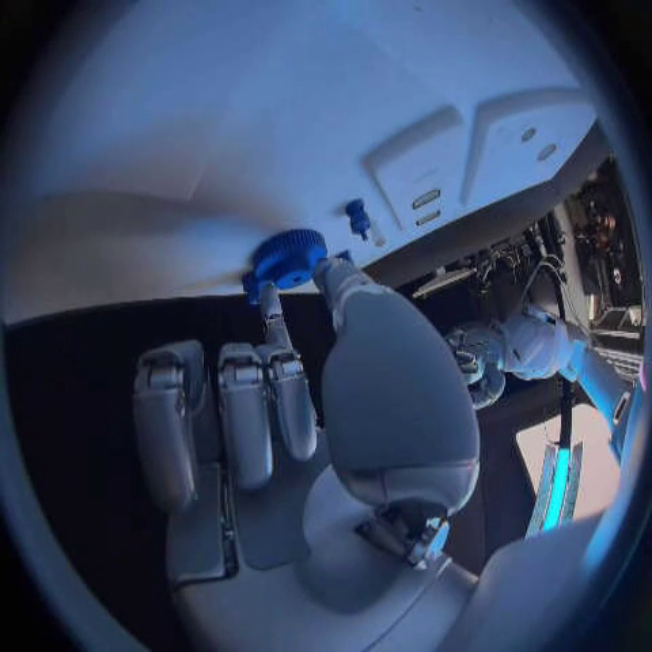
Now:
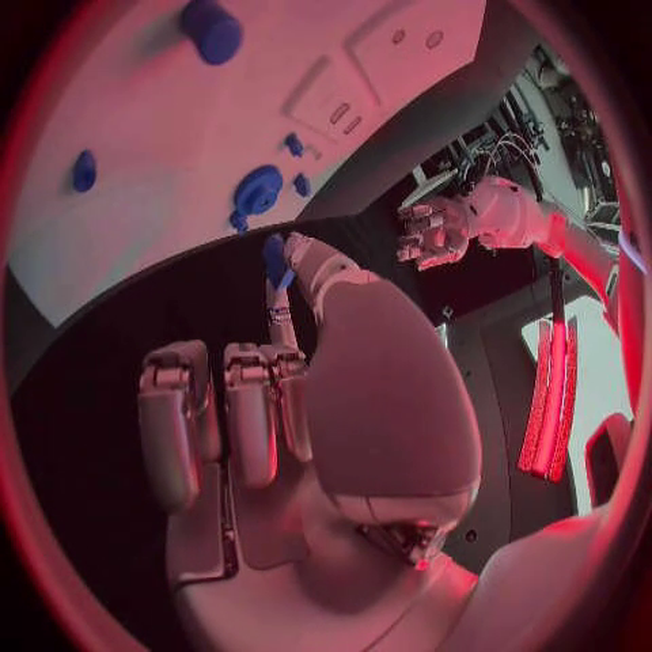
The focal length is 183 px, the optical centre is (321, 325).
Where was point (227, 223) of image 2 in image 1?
[239, 282]
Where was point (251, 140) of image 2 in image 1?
[306, 186]
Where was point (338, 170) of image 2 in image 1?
[384, 257]
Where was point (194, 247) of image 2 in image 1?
[190, 297]
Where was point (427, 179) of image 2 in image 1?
[446, 273]
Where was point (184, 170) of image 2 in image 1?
[179, 192]
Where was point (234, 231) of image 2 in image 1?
[244, 293]
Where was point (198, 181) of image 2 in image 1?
[204, 218]
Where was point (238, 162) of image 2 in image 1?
[275, 211]
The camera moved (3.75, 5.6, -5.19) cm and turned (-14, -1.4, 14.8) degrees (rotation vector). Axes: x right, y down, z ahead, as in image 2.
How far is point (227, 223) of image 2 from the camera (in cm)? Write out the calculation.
Match in image 1: (239, 282)
Lens distortion: too large to triangulate
Depth ≈ 20.6 cm
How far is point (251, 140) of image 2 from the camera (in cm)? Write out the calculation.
Match in image 1: (306, 186)
Lens distortion: too large to triangulate
Depth ≈ 12.1 cm
